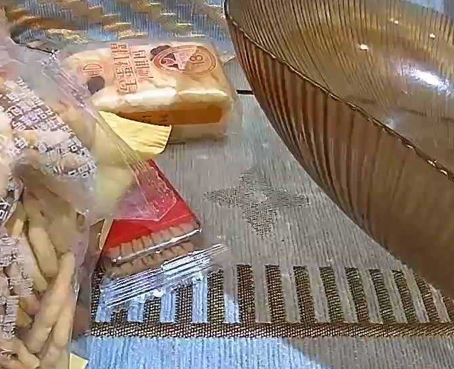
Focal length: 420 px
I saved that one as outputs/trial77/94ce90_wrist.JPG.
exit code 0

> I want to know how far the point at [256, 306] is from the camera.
about 136 millimeters
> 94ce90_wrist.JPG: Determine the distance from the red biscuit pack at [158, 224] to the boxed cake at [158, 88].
about 70 millimeters
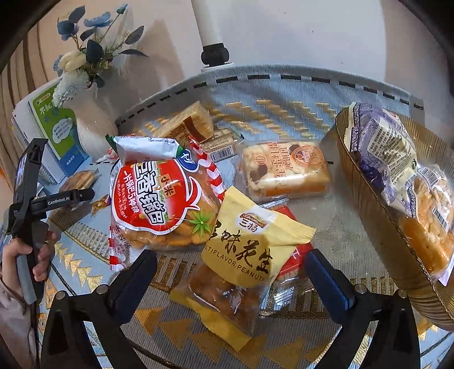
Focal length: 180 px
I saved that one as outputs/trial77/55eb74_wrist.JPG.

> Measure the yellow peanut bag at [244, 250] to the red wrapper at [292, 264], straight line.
about 42 millimeters
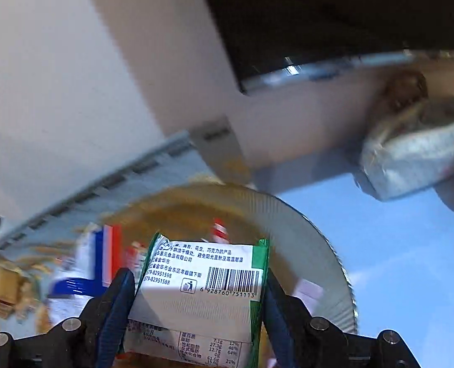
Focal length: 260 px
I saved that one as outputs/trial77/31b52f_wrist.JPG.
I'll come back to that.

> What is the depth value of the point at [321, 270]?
about 175 millimeters
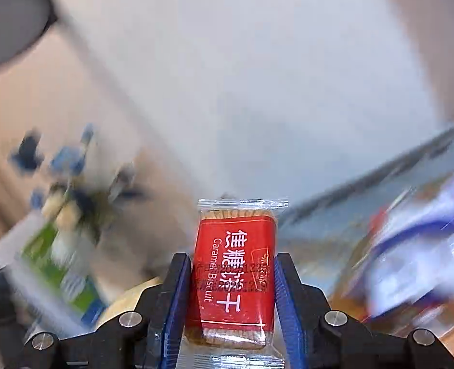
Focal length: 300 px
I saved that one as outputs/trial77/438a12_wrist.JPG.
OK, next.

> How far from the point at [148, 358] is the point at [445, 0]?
about 365 millimeters
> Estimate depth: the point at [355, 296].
about 209 millimeters
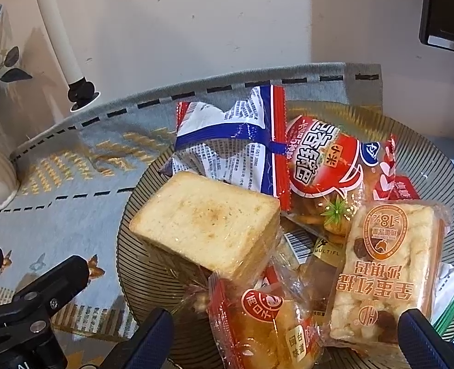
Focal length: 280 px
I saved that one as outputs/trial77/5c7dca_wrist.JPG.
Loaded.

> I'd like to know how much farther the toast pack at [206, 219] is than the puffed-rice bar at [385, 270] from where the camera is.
about 38 millimeters
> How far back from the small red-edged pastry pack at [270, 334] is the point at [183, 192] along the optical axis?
about 70 millimeters
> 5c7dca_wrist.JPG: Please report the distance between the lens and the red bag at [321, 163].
about 182 millimeters
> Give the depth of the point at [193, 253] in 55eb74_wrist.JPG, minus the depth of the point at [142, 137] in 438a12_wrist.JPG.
-305 millimeters
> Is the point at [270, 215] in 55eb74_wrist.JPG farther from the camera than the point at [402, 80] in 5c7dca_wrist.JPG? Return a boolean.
false
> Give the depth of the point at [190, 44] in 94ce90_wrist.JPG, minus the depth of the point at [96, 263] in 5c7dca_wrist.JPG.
-75 millimeters
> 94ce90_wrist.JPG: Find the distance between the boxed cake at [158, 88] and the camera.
about 185 millimeters
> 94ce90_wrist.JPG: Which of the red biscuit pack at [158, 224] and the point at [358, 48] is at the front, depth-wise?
the red biscuit pack at [158, 224]
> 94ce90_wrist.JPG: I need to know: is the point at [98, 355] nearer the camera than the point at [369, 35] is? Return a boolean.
true
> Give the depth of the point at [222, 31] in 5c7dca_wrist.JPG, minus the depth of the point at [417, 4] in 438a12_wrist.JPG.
96 millimeters
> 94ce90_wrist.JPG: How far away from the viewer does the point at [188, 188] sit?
about 182 millimeters
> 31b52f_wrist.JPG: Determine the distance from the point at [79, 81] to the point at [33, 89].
about 62 millimeters
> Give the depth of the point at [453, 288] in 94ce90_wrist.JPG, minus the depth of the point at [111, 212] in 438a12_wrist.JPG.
-406 millimeters
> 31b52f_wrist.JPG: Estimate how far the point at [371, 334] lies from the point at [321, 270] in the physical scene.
about 94 millimeters
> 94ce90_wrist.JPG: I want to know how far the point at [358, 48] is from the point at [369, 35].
about 18 millimeters
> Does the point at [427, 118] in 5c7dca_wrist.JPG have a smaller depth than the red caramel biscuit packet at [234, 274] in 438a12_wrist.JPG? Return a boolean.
false
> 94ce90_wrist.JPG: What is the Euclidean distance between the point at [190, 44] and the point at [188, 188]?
about 78 millimeters
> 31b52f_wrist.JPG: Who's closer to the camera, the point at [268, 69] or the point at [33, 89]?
the point at [268, 69]
